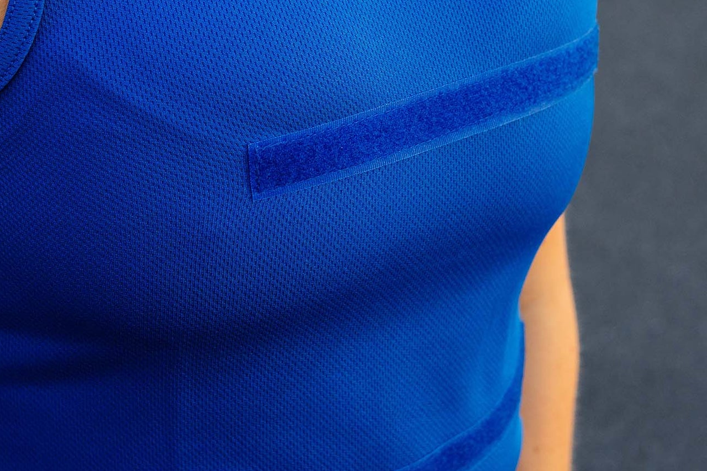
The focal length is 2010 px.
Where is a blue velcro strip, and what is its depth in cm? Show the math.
Location: (419, 119)
Edges: (251, 177), (596, 61)
Size in the image = √((596 − 251)² + (177 − 61)²) = 364 px
Real size ≈ 13.8 cm
Depth = focal length × real size / size in the image = 2010 × 13.8 / 364 = 76.2 cm
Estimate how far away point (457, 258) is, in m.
0.797
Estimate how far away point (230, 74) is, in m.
0.734
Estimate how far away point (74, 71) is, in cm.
71.9
